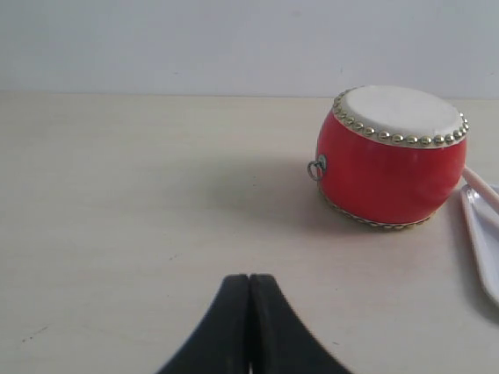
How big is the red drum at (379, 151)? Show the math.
Actual size ≈ 13.2 cm
Opposite edges: (321, 131), (457, 179)
Apparent size = √((457 − 321)² + (179 − 131)²) = 144 px
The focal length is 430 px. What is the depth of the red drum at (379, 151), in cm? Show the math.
Distance from the camera = focal length × actual size ÷ apparent size = 430 × 13.2 ÷ 144 = 39.4 cm
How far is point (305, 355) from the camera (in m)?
0.078
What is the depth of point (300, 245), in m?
0.400
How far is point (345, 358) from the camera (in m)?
0.306
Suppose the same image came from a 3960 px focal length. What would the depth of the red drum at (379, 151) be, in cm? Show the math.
Distance from the camera = focal length × actual size ÷ apparent size = 3960 × 13.2 ÷ 144 = 363.0 cm
